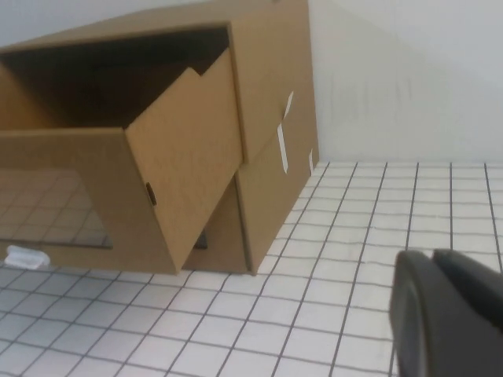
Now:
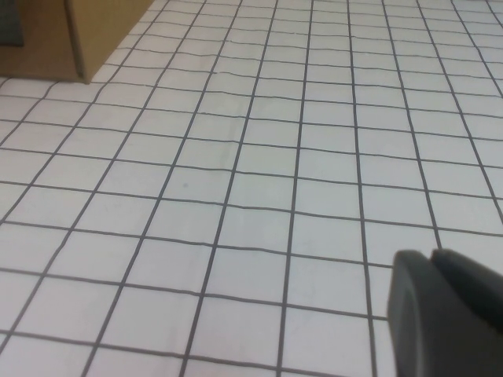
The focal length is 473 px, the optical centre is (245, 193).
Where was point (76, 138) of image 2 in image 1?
[248, 332]
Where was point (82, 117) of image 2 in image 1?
[252, 310]
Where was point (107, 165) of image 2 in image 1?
[275, 362]
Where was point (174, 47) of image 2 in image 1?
[324, 235]
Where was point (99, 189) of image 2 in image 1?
out of view
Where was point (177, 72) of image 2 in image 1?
[328, 262]
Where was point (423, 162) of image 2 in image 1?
out of view
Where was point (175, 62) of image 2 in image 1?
[326, 251]
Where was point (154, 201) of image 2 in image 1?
out of view
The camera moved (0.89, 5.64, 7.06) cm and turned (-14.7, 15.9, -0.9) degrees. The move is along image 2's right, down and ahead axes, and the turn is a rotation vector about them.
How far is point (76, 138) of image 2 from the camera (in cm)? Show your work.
Match in image 1: (248, 332)
Lens distortion: small
Without the rotation = (248, 332) rotated by (14.7, -15.9, 0.9) degrees = (114, 208)
Shift in y = 208 - 138 = 70 px
Pixels from centre = 208 - 193 = 15 px
Depth = (focal length · move down - pixels from centre · move ahead) / shift = (473 · 5.64 - 15 · 7.06) / 70 = (2667.72 - 105.9) / 70 = 2561.82 / 70 = 36.6 cm
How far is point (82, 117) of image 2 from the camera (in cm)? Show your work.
Match in image 1: (252, 310)
Lens distortion: small
Without the rotation = (252, 310) rotated by (14.7, -15.9, 0.9) degrees = (118, 187)
Shift in y = 187 - 117 = 70 px
Pixels from centre = 187 - 193 = -6 px
Depth = (focal length · move down - pixels from centre · move ahead) / shift = (473 · 5.64 - (-6) · 7.06) / 70 = (2667.72 - (-42.36)) / 70 = 2710.08 / 70 = 38.7 cm
